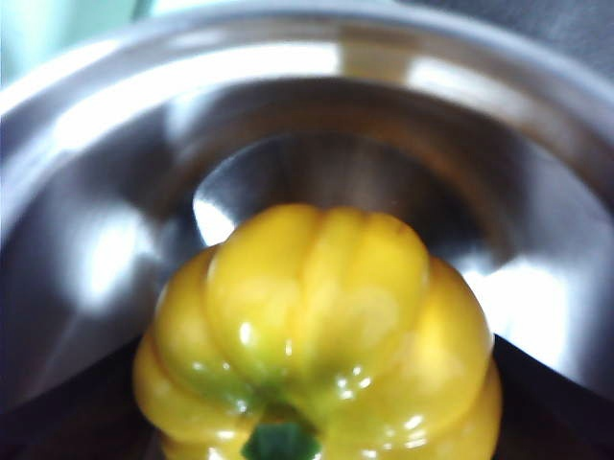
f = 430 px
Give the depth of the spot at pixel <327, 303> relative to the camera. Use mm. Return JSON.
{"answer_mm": 76}
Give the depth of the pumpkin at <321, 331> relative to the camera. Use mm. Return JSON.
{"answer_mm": 74}
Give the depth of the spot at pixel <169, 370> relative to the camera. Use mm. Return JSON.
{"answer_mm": 82}
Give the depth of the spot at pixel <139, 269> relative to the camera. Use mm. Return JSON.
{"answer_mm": 143}
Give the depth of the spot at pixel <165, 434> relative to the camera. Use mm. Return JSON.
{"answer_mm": 81}
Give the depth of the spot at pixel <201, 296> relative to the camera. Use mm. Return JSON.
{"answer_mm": 86}
